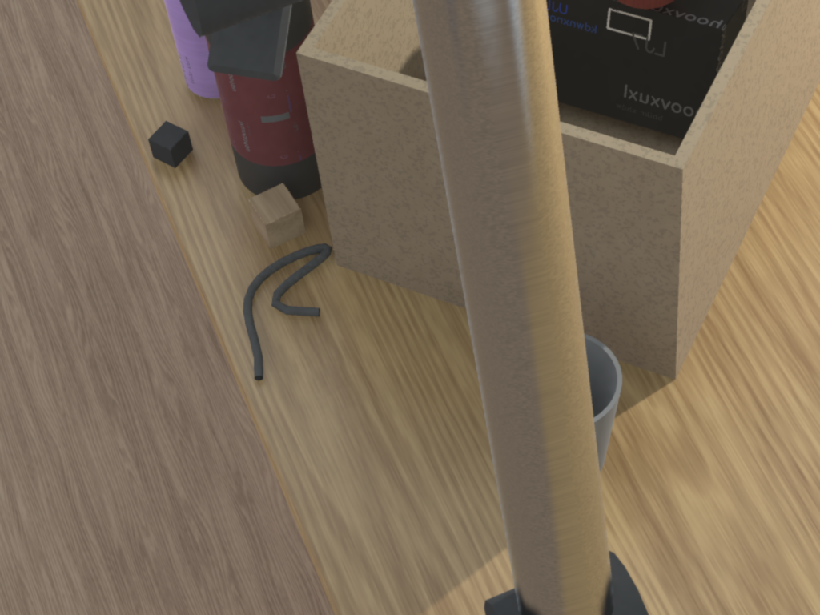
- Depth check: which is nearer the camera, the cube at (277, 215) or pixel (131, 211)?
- The cube at (277, 215)
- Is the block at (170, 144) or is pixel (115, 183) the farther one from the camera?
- Pixel (115, 183)
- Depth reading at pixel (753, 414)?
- Roughly 1.33 meters
